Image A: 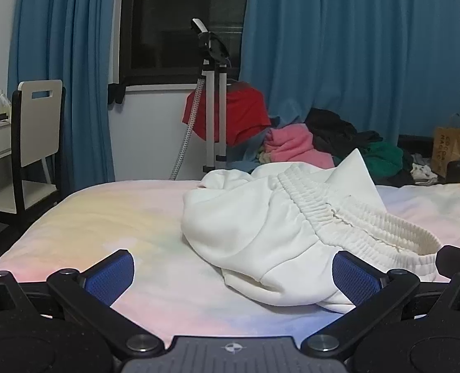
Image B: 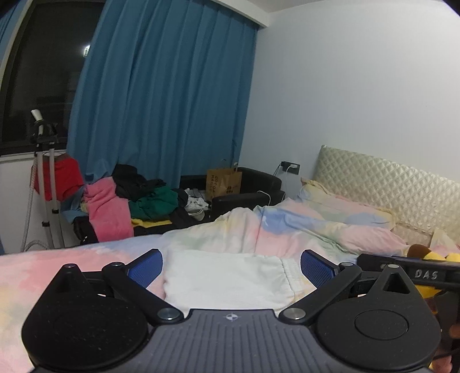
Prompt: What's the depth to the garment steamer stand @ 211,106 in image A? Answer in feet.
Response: The garment steamer stand @ 211,106 in image A lies at roughly 4.0 feet from the camera.

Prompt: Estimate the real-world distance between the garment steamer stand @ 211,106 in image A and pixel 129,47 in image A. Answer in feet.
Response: The direct distance between the garment steamer stand @ 211,106 in image A and pixel 129,47 in image A works out to 3.2 feet.

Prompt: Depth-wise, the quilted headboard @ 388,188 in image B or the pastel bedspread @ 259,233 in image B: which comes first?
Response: Comparing the quilted headboard @ 388,188 in image B and the pastel bedspread @ 259,233 in image B, the smaller distance from the camera belongs to the pastel bedspread.

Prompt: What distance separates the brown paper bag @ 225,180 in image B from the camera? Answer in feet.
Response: From where the picture was taken, the brown paper bag @ 225,180 in image B is about 5.5 feet away.

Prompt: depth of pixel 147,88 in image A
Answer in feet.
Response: From where the picture was taken, pixel 147,88 in image A is about 5.8 feet away.

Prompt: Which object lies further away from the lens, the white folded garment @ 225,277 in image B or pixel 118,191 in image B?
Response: Of the white folded garment @ 225,277 in image B and pixel 118,191 in image B, the camera is farther from pixel 118,191 in image B.

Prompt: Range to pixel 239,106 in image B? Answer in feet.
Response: The picture puts pixel 239,106 in image B at a depth of 6.3 feet.

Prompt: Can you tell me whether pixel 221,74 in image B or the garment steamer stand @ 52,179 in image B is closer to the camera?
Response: Between pixel 221,74 in image B and the garment steamer stand @ 52,179 in image B, the one more in the foreground is the garment steamer stand @ 52,179 in image B.

